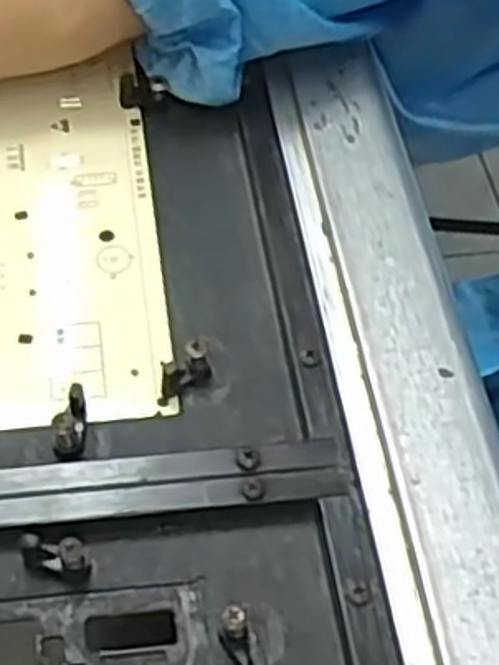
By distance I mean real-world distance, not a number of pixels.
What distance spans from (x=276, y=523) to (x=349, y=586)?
31 millimetres

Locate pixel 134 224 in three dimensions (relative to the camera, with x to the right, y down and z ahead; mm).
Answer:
(-44, -41, 375)

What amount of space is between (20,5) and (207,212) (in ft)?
0.34

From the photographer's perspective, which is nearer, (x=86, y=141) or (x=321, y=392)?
(x=321, y=392)

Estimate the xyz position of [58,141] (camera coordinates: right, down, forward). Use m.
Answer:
(-0.076, -0.076, 0.395)

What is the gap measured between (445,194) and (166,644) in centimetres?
114.2

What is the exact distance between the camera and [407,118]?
907mm

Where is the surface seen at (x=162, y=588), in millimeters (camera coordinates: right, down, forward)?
(-26, 77, 299)

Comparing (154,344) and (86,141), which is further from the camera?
(86,141)

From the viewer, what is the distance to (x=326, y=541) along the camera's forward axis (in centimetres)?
30.8

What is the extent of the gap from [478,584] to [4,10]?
254 mm

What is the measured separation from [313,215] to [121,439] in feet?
0.38

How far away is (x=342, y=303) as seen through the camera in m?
0.36

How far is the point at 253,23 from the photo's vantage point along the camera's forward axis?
0.38m

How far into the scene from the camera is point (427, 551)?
30.5 centimetres

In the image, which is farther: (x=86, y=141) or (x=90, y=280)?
(x=86, y=141)

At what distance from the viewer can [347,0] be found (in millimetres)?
390

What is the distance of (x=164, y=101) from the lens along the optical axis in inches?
16.05

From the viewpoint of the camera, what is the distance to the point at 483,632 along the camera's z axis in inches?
11.45

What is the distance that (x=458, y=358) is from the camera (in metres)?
0.34

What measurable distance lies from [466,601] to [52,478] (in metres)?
0.13
